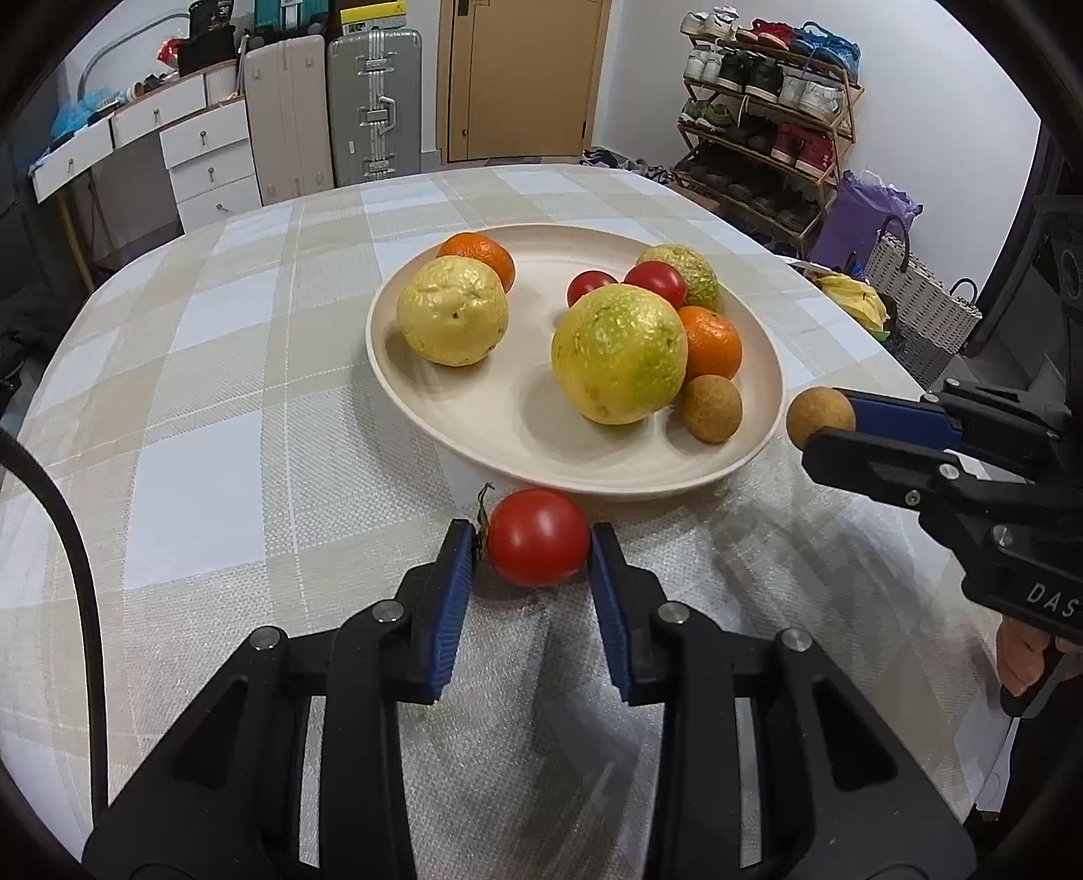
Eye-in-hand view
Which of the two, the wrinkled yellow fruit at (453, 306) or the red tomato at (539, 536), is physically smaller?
the red tomato
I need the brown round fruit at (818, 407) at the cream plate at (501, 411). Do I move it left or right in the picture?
left
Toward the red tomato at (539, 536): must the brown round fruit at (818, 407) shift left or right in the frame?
left
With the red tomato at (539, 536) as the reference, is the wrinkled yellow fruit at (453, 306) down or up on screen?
up
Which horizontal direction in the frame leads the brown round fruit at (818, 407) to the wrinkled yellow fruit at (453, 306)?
left
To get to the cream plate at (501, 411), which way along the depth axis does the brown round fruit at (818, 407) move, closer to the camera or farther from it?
farther
